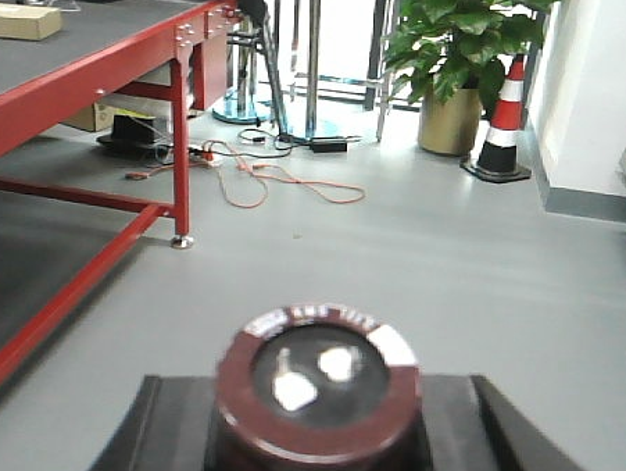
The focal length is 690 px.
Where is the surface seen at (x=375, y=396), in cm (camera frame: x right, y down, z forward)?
(0.9, 2.2, 9.6)

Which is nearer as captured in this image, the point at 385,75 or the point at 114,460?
the point at 114,460

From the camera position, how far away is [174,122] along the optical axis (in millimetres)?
2106

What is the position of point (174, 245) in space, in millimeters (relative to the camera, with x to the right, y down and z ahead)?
(-467, 33, 2324)

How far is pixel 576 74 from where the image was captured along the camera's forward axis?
2504 mm

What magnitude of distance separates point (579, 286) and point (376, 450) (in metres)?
2.323

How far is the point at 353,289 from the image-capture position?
215.2 centimetres

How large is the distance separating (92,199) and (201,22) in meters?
0.689

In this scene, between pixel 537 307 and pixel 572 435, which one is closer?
pixel 572 435

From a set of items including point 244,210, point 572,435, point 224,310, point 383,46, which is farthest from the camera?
point 383,46

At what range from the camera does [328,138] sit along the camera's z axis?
10.370ft

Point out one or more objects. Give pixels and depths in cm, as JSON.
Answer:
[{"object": "cylindrical capacitor", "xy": [317, 373], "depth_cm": 9.7}]

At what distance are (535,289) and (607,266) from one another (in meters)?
0.345

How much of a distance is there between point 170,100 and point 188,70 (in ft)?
0.356

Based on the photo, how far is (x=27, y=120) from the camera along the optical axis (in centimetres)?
133.4

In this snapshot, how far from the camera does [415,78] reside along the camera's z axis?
3.070m

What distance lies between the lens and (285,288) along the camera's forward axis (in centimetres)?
213.8

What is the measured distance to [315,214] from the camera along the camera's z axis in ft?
8.519
